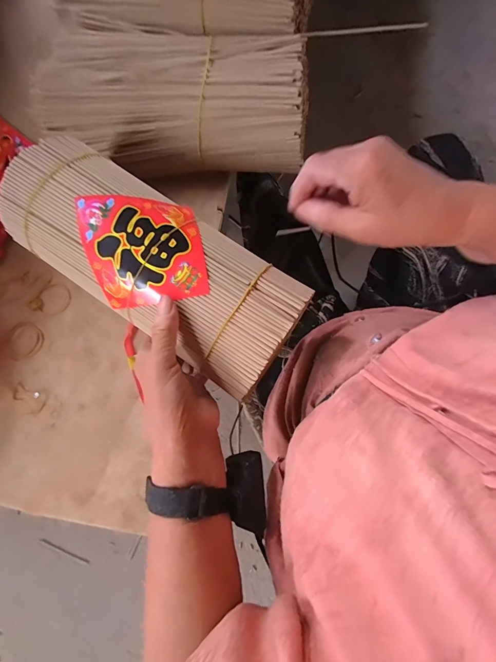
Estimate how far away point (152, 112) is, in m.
0.376
